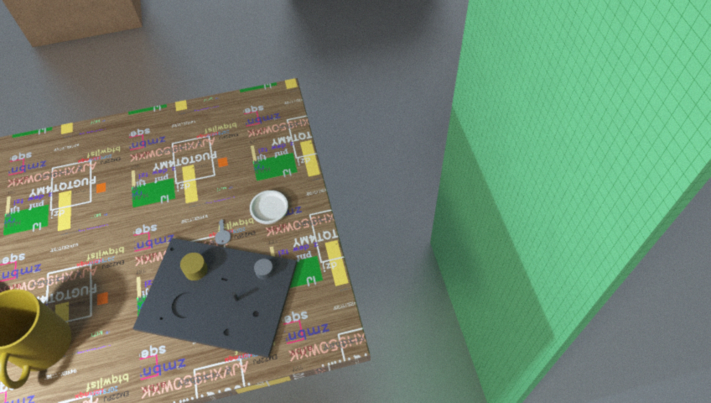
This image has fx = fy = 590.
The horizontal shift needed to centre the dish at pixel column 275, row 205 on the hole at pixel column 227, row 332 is 0.214 meters.
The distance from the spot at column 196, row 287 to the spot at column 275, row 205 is 0.182 meters.
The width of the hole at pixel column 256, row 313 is 0.010 meters.
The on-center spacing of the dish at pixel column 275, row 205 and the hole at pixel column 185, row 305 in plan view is 0.200 meters.
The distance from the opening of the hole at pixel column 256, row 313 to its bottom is 0.005 meters.
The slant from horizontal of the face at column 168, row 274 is 0°.
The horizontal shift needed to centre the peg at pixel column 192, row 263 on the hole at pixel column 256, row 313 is 0.122 meters.
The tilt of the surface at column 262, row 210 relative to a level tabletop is 0°.
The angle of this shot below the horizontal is 57°.
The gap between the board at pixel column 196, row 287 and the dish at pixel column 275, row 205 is 0.053 meters.
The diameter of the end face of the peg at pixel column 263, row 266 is 0.027 meters.
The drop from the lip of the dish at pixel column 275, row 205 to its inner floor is 0.008 meters.
